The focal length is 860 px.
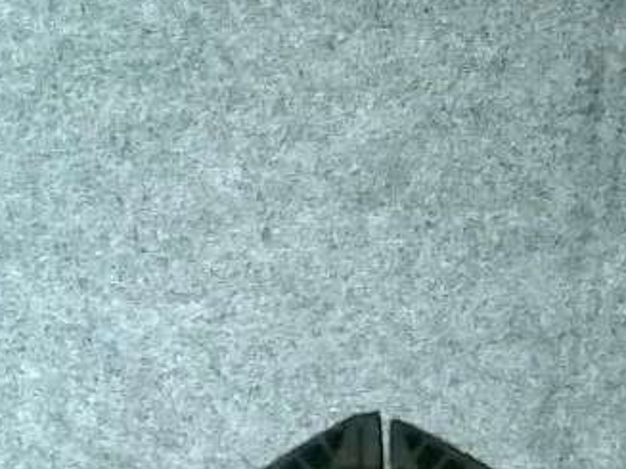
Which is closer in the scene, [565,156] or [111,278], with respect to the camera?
[565,156]

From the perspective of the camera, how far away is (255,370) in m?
0.28

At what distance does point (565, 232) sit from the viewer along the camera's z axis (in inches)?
9.49

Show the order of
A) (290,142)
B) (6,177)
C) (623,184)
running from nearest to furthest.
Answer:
(623,184) < (290,142) < (6,177)

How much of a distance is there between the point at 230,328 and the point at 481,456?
8.9cm

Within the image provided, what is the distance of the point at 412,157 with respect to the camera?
0.840ft

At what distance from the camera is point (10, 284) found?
30.7 cm

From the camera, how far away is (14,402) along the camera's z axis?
0.31 m

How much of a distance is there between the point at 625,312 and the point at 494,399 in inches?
1.81

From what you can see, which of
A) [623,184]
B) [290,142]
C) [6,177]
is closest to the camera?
[623,184]

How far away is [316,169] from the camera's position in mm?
267

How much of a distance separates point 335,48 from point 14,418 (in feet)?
0.55

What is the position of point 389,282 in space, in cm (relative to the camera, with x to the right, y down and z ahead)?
(2.3, 1.4, 26.0)

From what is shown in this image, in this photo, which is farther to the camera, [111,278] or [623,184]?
[111,278]

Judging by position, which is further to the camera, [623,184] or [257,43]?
[257,43]

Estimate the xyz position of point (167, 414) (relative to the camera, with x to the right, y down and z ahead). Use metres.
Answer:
(-0.047, 0.059, 0.288)

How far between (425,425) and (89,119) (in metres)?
0.15

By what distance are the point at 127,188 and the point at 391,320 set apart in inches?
3.79

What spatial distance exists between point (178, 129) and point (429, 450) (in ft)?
0.60

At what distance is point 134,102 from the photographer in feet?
0.94

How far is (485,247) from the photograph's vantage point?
24.9 centimetres

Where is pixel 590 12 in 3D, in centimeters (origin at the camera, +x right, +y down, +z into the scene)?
(7.7, -6.2, 23.7)

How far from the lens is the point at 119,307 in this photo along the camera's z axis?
29.3cm
